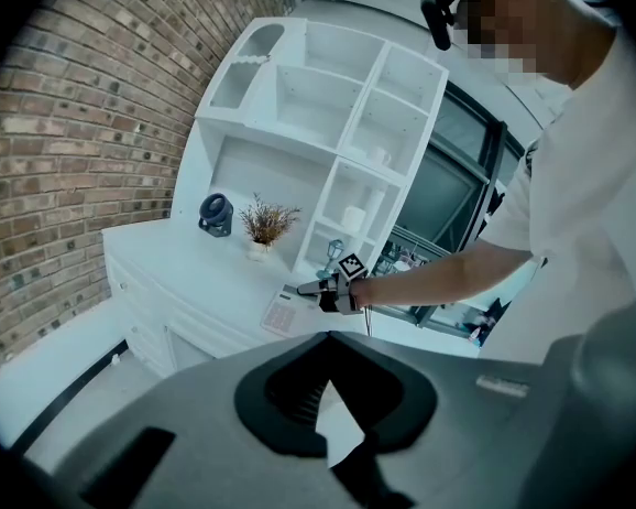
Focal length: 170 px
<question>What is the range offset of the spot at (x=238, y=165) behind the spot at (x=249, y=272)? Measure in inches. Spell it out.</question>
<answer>eleven inches</answer>
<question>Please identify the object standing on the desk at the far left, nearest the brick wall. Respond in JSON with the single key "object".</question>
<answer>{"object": "dark, rounded device resembling a small desk fan"}</answer>
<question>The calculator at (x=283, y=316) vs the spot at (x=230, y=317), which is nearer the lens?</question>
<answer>the spot at (x=230, y=317)</answer>
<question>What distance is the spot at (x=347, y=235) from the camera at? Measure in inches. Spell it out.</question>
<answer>twenty-nine inches</answer>
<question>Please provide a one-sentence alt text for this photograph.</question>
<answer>A person in a white short-sleeved top reaches toward a white desk with built-in shelves beside a brick wall, wearing a device with a black-and-white marker on the hand.</answer>
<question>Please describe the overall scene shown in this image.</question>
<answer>The tilted, wide-angle view shows an indoor space with a white desk and shelving unit set against a brick wall, with dark-framed windows to the right. A person in a white top extends an arm toward the desk, on which dried flowers and a few small objects are placed. Part of a dark gripper fills the foreground.</answer>
